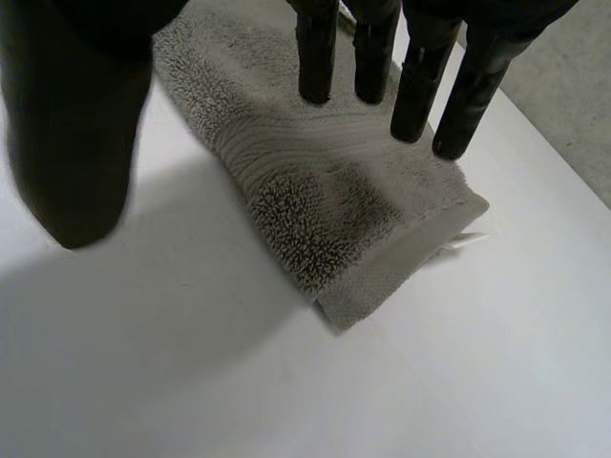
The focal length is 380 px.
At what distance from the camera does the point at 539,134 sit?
1.872 ft

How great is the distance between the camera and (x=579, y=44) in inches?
20.21

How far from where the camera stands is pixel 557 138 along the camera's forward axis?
0.57m

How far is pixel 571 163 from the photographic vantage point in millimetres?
570

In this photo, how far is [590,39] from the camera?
50.5 cm

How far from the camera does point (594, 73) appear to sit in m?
0.52

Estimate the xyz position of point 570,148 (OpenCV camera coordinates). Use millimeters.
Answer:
(407, -118, 566)

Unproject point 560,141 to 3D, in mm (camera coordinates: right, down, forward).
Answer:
(396, -129, 570)

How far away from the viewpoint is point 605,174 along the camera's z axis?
552 mm

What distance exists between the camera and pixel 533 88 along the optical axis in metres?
0.56

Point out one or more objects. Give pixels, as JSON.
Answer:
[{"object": "small white tag", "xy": [468, 239]}, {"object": "towel", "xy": [315, 200]}]
